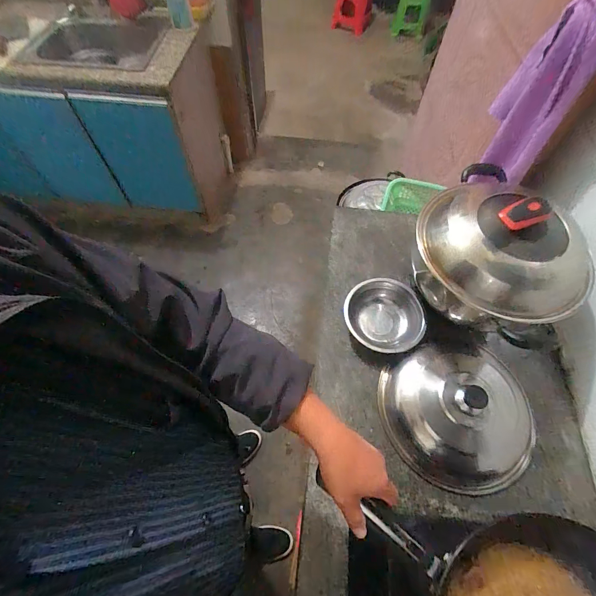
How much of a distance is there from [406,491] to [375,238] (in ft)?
2.007

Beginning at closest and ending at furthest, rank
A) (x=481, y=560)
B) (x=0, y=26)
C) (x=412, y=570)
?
(x=481, y=560)
(x=412, y=570)
(x=0, y=26)

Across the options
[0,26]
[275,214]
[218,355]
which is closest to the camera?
[218,355]

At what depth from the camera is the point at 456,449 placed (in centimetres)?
62.0

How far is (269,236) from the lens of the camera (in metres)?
1.869

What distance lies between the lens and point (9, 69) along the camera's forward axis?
1.189 metres

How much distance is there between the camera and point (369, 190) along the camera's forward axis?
4.549 ft

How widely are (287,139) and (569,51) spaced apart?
163.2cm

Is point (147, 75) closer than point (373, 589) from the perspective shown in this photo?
No

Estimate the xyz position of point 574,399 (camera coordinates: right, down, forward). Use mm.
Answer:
(604, 222, 711)

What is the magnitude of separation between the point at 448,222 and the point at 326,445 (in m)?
0.527

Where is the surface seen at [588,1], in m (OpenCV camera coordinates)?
(0.512, -0.522, 0.572)

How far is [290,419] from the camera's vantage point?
0.364 m

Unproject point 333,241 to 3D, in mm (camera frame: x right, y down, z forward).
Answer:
(97, -157, 898)

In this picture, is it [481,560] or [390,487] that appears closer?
[390,487]

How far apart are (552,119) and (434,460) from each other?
0.759m

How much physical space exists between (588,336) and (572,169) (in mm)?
373

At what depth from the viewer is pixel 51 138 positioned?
142.2cm

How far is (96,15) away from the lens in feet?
3.915

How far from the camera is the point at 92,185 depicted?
158.5 centimetres

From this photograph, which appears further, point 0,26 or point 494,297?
point 0,26

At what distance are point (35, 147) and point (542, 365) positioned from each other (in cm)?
201.2

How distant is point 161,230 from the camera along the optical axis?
5.447 feet
